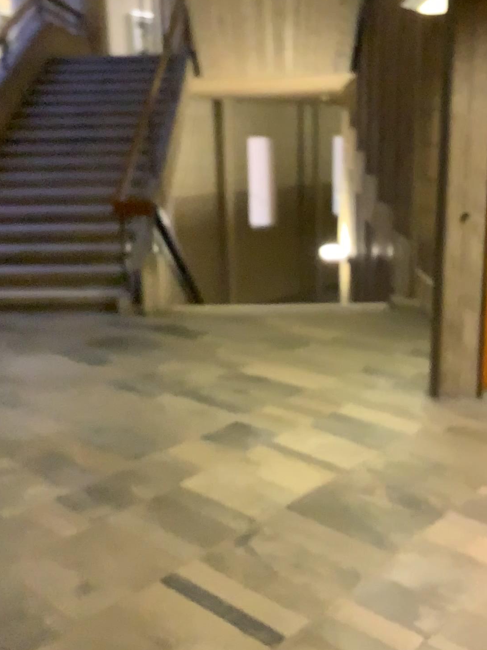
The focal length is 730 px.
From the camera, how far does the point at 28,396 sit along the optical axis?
4137mm

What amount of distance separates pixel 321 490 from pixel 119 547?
837 mm

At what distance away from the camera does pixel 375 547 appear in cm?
252

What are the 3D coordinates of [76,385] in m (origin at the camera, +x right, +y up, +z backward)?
(-0.97, -0.35, -4.27)

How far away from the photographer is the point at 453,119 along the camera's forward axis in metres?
3.61

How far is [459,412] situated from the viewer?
372cm

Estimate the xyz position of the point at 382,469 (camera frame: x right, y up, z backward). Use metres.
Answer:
(0.59, -0.62, -3.10)

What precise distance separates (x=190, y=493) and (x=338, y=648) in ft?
3.44

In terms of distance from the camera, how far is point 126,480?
10.1 feet

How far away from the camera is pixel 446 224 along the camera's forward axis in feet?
12.3

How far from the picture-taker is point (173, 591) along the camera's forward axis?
91.4 inches

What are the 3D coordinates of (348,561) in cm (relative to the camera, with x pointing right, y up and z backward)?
(35, -79, -245)

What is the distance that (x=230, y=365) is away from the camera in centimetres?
463

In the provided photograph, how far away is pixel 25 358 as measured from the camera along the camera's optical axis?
15.8 feet

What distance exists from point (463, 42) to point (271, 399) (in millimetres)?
2060
